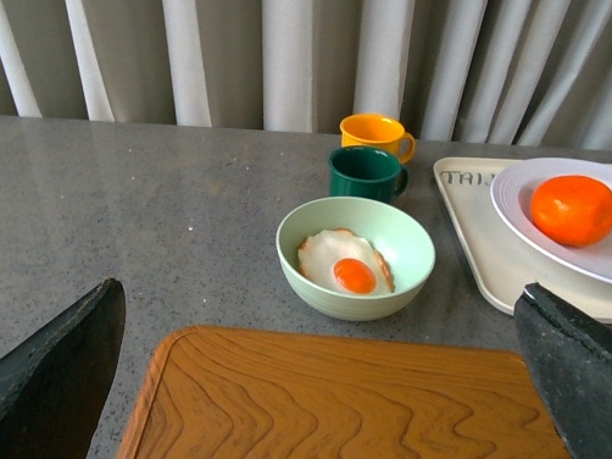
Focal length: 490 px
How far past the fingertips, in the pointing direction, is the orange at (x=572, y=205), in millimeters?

310

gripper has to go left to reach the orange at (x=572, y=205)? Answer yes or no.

No

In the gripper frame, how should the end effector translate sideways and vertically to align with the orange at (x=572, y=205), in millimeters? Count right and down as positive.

(274, 167)

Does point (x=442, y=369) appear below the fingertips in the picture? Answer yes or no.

Yes

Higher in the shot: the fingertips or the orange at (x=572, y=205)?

The orange at (x=572, y=205)

